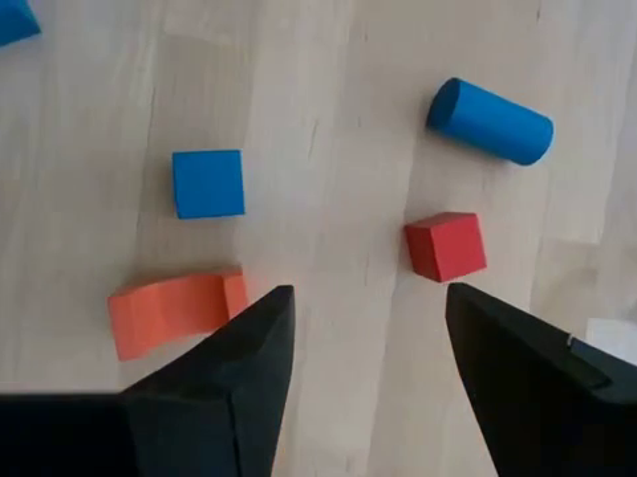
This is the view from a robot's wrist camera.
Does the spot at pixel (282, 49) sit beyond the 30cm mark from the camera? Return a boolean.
False
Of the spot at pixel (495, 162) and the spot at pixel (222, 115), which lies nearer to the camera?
The spot at pixel (222, 115).
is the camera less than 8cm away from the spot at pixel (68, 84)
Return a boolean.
False
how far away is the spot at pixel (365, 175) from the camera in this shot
24.1cm.
